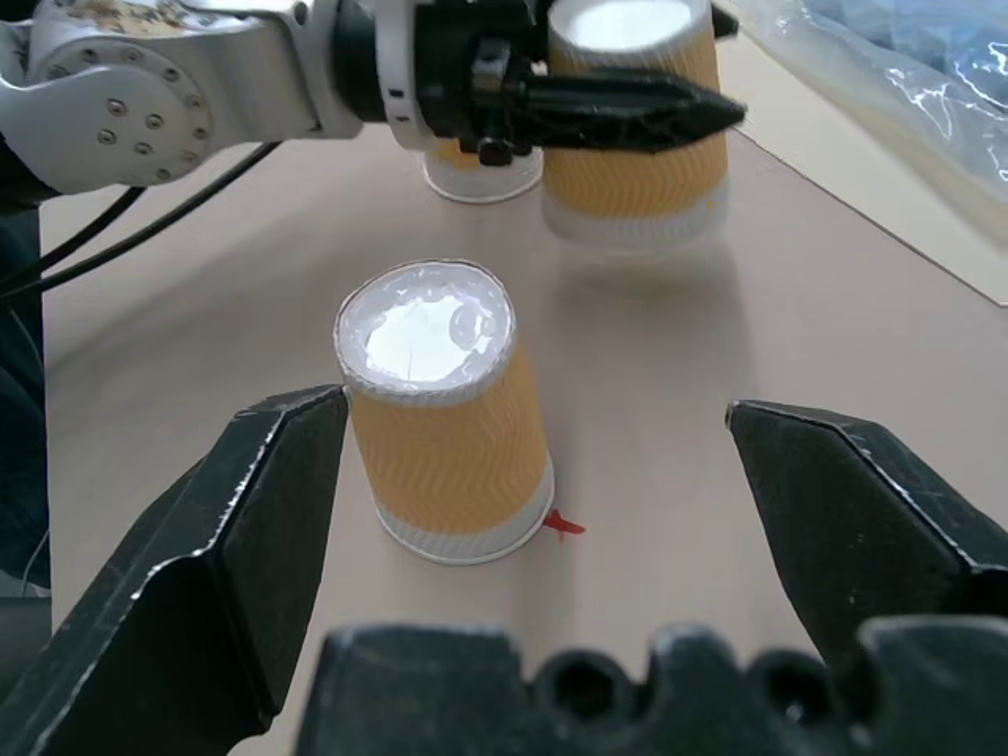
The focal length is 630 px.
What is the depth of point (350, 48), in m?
0.218
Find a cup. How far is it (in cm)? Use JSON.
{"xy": [444, 422], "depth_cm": 17.5}
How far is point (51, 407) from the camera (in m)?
0.274
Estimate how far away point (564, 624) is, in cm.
20.1
